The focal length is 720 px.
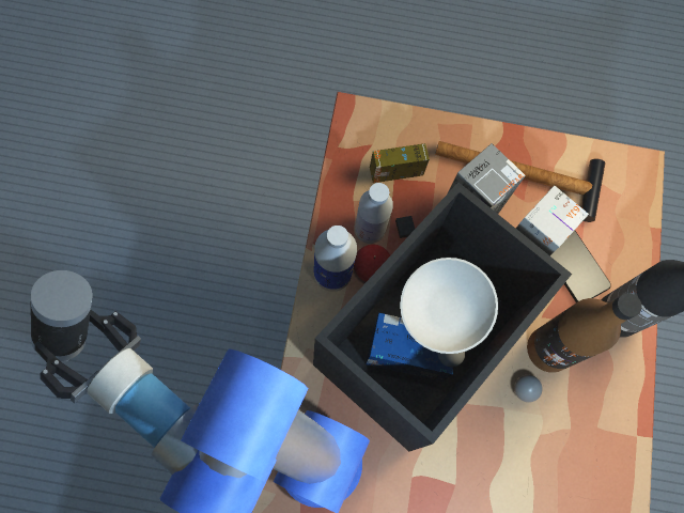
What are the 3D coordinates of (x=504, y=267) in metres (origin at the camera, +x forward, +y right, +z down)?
(1.085, 0.247, 0.017)

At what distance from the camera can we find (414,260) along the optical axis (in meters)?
1.16

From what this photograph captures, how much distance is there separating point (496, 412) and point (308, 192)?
4.107 feet

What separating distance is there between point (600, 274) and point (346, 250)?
458 mm

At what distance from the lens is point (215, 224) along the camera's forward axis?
2.20m

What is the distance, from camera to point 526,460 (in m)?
1.11

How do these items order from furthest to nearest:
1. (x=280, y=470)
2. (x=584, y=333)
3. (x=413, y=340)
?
(x=413, y=340) > (x=584, y=333) > (x=280, y=470)

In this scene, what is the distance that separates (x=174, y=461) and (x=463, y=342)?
0.43 metres

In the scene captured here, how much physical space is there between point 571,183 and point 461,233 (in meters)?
0.26

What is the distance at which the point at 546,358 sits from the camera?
110.0cm

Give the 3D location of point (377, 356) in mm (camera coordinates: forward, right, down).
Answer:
(1066, 53, 149)

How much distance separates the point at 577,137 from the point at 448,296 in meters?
0.47

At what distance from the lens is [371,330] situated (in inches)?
45.61

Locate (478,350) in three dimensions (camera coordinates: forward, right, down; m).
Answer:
(1.158, 0.220, 0.151)

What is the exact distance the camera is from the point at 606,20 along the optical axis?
8.200 ft

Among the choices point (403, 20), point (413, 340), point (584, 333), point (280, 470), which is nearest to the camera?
point (280, 470)

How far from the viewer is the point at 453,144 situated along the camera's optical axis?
1.25 m

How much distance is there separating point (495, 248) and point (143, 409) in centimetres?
55.6

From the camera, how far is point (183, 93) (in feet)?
7.65

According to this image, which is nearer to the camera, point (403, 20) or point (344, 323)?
point (344, 323)

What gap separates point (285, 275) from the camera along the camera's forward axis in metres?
2.16

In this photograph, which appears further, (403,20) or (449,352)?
(403,20)
